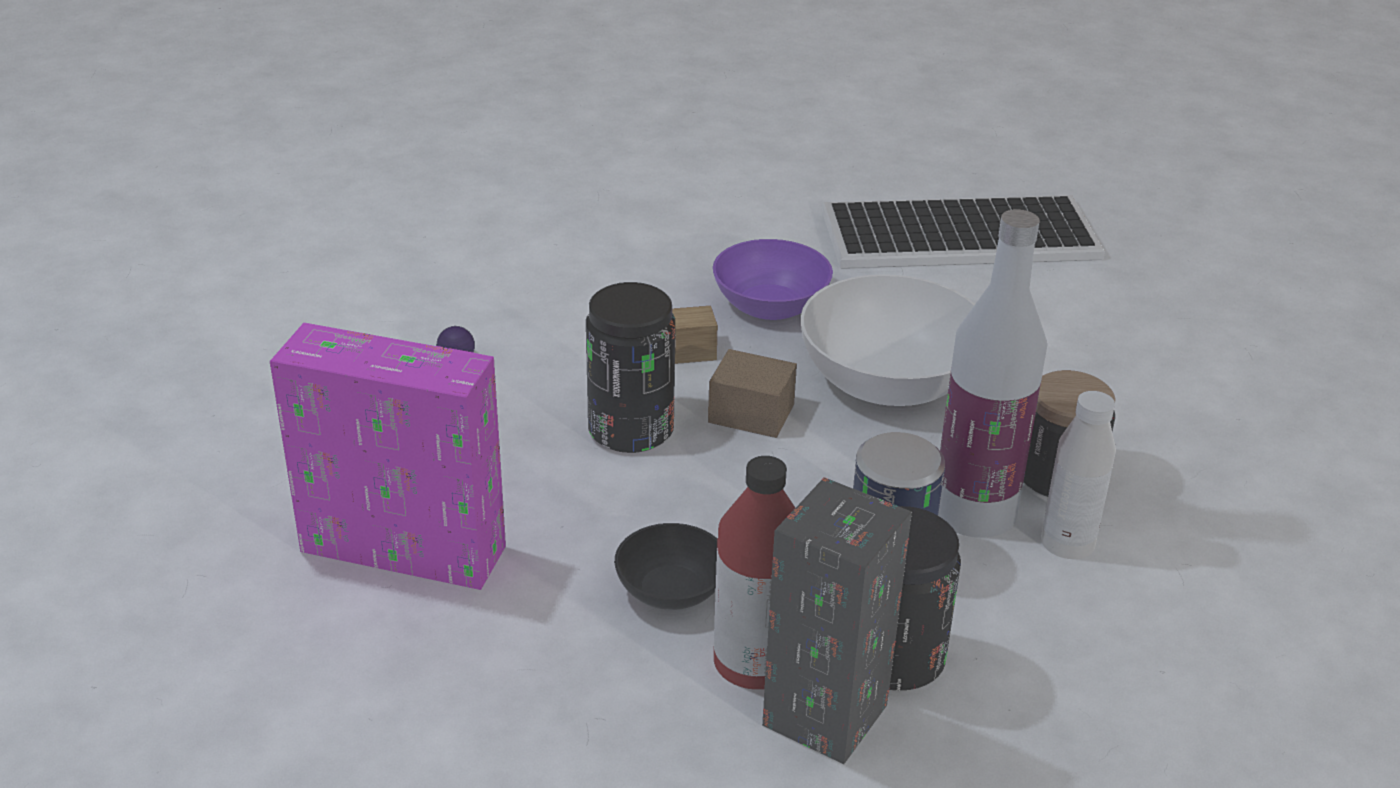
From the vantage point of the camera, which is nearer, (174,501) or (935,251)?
(174,501)

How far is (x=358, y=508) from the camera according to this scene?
1346 mm

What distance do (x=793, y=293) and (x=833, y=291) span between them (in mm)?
105

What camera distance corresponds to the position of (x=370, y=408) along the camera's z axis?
4.195ft

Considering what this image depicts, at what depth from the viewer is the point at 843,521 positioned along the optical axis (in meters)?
1.14

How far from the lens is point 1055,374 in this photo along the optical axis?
4.826ft

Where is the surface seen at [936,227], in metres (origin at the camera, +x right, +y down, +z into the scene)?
(0.270, -0.190, 1.845)

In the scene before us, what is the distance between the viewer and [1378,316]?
1.74 m

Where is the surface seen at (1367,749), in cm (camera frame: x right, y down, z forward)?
(51.1, 27.2, 124.0)

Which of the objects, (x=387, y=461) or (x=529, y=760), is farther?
(x=387, y=461)

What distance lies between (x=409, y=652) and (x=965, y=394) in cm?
50.4

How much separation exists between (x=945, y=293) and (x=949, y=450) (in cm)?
29.0

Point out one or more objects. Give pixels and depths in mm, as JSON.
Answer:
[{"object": "box", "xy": [833, 617], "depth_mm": 1142}]

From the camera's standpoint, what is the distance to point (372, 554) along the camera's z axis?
1.37m

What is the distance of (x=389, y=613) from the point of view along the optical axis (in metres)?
1.34

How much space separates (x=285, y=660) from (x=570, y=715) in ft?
0.78

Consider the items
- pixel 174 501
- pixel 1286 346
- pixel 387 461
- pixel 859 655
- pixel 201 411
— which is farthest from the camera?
pixel 1286 346

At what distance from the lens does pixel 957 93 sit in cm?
217.4
